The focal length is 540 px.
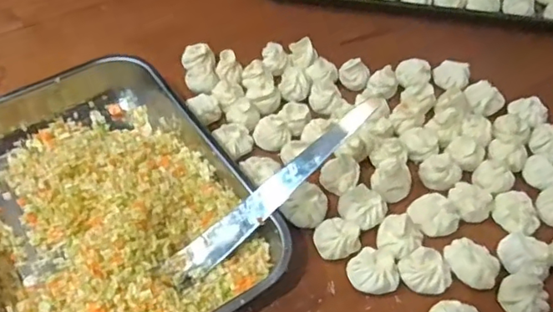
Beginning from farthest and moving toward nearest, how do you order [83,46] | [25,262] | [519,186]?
[83,46] > [519,186] > [25,262]

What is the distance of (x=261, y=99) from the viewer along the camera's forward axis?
46.5 centimetres

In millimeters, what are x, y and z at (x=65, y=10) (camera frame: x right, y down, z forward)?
(-228, -156, 576)

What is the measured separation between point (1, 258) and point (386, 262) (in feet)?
0.877

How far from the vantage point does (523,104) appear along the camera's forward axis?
0.472m

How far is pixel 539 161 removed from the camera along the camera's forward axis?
43.6cm

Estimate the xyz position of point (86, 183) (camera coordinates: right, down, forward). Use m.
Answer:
(-0.143, 0.021, 0.400)

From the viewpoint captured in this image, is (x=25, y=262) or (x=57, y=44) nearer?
(x=25, y=262)

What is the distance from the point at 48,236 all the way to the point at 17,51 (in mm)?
237

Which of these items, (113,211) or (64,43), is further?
(64,43)

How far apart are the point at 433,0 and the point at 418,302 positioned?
0.336 metres

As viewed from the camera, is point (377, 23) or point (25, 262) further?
point (377, 23)

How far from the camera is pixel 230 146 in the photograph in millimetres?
432

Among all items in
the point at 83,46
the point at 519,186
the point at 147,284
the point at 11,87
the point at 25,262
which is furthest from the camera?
the point at 83,46

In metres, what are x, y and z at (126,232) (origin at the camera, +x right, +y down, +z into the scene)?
(-0.100, 0.051, 0.355)

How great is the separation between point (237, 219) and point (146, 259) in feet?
0.217

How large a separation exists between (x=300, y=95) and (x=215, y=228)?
16.1cm

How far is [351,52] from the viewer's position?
60.7 cm

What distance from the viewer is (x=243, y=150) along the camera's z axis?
43.7cm

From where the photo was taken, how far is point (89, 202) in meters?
0.390

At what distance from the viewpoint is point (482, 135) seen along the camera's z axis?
447 millimetres

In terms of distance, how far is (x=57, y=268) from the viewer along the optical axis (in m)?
0.367

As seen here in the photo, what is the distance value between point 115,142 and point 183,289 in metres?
0.144
